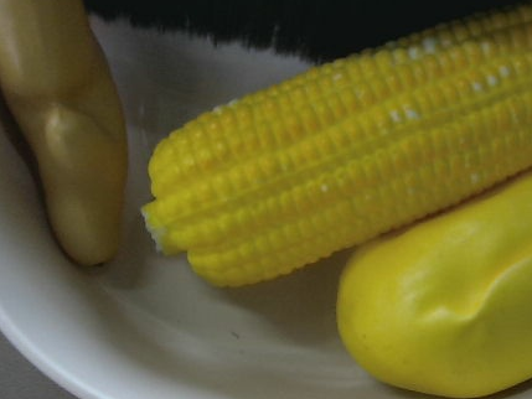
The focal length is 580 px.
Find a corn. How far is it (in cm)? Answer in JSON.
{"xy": [378, 139], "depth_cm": 14.5}
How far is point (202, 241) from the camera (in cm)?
15.4
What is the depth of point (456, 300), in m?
0.146
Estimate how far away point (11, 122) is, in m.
0.164
